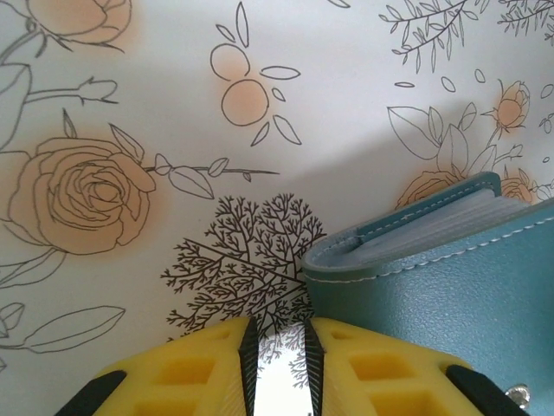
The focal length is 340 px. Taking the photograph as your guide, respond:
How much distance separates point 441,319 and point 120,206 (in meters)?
0.081

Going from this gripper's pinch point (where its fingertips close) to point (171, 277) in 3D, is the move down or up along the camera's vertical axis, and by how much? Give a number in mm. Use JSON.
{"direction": "up", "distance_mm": 17}

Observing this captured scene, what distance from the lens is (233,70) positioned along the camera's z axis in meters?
0.083

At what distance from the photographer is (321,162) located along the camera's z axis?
0.096 metres

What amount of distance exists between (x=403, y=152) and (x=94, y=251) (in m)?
0.092

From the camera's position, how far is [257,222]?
3.58 inches

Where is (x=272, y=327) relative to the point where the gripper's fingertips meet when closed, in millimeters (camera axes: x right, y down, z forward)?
(-4, 0, 4)

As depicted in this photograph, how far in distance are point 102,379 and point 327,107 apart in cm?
8.2

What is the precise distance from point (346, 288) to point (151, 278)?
4.7 centimetres

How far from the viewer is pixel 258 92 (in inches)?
3.39

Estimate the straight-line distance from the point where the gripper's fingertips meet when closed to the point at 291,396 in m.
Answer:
0.026

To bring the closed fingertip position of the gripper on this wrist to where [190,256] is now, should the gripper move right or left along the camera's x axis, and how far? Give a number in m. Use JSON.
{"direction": "left", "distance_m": 0.024}

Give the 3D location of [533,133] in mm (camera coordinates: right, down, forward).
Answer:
(101, -30, 133)

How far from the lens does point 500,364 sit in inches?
3.51

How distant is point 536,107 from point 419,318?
10.8cm

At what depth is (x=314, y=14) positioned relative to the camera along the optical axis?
89 millimetres

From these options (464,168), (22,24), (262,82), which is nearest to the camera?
(22,24)

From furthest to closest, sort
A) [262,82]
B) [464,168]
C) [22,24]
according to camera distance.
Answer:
1. [464,168]
2. [262,82]
3. [22,24]

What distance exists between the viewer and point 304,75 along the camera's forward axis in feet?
0.297

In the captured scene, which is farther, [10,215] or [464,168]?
[464,168]

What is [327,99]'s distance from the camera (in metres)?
0.094

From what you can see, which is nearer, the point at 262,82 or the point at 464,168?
the point at 262,82

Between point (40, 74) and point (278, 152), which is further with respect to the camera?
point (278, 152)

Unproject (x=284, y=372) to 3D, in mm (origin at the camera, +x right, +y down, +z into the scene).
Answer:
(1, 49, 101)

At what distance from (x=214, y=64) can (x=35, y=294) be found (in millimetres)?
65

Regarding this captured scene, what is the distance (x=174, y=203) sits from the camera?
82 mm

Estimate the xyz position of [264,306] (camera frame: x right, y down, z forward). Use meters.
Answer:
(-0.004, 0.028, 0.095)
